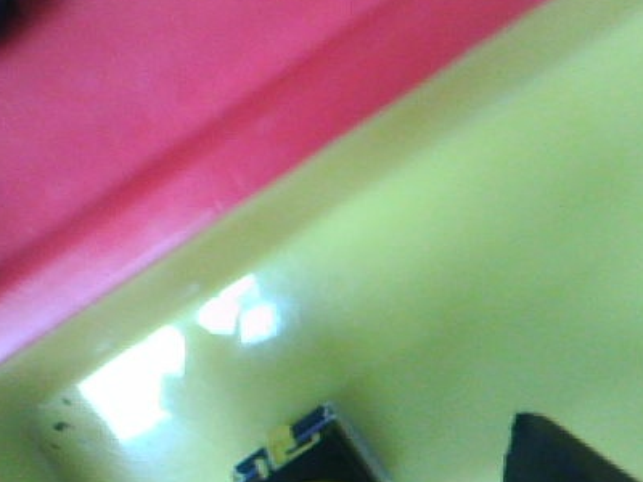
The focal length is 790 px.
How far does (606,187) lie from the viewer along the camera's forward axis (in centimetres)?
20.2

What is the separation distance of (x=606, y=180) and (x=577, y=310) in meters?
0.03

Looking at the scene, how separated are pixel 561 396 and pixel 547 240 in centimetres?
3.9

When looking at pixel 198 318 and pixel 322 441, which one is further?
pixel 198 318

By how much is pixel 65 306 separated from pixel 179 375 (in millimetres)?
42

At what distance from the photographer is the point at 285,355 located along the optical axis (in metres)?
0.20

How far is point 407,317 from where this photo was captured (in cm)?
20.3

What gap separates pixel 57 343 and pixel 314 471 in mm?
67

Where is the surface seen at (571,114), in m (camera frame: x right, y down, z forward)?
(0.060, -0.031, 0.202)

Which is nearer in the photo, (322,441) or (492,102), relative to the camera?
(322,441)

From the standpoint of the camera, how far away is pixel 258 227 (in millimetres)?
190

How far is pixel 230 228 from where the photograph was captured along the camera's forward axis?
0.599ft

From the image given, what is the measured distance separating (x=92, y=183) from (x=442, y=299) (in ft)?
0.31

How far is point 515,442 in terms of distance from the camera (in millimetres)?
116

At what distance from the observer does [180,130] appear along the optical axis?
0.670ft

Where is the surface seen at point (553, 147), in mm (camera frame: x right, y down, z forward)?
(56, -23, 202)

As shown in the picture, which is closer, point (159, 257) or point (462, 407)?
point (159, 257)

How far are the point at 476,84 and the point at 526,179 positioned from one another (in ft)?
0.10

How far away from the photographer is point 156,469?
0.20 m

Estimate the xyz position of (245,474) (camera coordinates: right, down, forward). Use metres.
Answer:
(-0.018, 0.054, 0.182)

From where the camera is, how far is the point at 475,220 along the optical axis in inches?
7.98
